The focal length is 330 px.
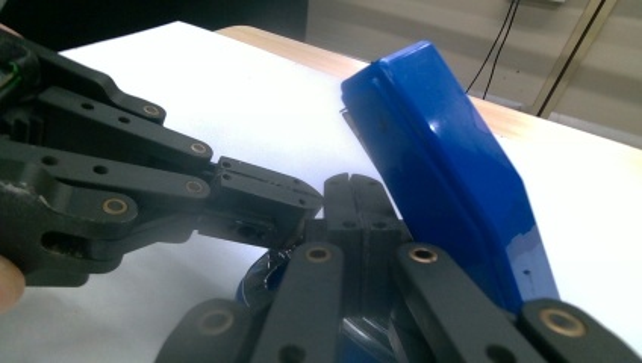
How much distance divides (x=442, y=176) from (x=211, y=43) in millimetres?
359

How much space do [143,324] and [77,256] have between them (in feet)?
0.230

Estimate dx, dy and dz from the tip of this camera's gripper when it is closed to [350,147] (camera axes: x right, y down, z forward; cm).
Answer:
(1.2, -3.0, 11.5)

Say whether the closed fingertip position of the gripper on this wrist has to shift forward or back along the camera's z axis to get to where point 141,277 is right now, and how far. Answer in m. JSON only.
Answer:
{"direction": "forward", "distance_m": 0.034}

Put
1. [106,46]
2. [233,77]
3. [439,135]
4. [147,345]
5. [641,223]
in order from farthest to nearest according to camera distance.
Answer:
1. [106,46]
2. [233,77]
3. [641,223]
4. [147,345]
5. [439,135]

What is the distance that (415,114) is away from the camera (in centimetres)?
6.8

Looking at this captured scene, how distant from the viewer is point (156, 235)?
9.0 centimetres

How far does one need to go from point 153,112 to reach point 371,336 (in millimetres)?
102

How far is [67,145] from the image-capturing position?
0.097 m

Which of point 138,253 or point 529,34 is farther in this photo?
point 529,34

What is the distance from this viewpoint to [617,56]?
3.291 ft

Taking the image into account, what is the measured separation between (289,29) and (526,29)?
77.7 cm

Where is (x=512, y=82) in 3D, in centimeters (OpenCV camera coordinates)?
(69.3, -35.6, 118.0)

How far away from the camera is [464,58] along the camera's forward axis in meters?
1.178

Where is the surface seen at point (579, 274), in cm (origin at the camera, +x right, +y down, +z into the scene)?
(12.4, 4.5, 15.7)

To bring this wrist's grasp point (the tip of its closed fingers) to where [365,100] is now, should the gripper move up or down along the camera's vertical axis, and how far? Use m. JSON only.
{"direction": "up", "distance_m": 0.025}

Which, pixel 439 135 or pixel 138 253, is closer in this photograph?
pixel 439 135

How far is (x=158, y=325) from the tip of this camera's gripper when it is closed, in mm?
92

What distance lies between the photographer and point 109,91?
104mm

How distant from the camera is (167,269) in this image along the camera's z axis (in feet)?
0.491

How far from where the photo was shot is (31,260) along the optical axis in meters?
0.074

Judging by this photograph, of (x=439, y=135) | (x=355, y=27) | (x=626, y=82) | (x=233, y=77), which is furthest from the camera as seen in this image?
(x=355, y=27)

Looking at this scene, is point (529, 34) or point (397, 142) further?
point (529, 34)

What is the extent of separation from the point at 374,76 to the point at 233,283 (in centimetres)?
11.3

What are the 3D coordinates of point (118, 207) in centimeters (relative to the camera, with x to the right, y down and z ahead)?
(-4.7, 0.6, 7.6)

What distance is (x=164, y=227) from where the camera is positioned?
0.298 ft

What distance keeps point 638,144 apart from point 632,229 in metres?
1.275
